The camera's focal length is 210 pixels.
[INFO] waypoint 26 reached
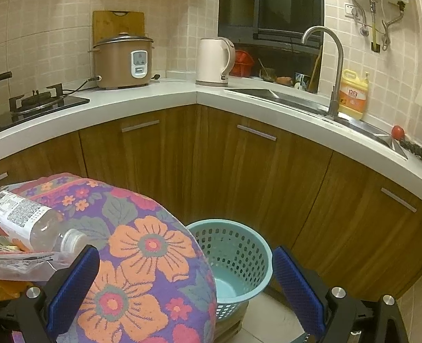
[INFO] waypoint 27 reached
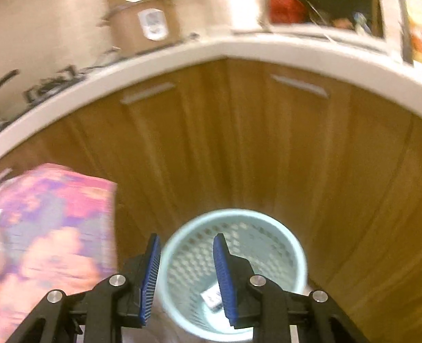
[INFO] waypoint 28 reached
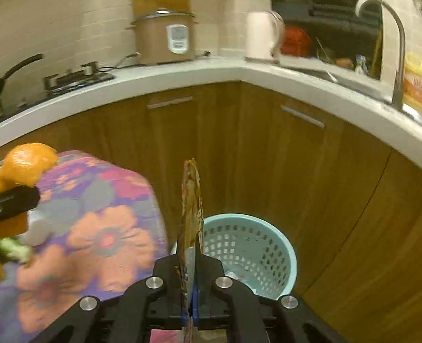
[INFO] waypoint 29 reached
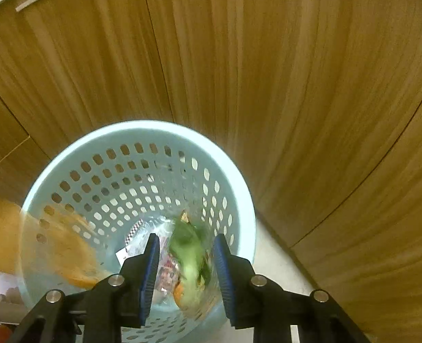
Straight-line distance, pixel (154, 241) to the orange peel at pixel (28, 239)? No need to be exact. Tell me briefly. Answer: Just about 20 centimeters.
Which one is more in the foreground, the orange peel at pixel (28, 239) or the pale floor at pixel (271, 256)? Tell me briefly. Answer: The orange peel is nearer the lens.
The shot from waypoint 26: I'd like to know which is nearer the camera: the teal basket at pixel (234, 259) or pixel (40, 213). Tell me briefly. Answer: It looks like pixel (40, 213) is nearer.
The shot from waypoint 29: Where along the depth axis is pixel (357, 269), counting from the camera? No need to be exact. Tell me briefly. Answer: Estimated at 32 centimeters.
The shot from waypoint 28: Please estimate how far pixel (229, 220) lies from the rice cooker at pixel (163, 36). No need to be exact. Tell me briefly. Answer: It's about 71 centimeters.
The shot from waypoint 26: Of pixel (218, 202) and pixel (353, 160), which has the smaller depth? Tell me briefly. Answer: Closer: pixel (353, 160)
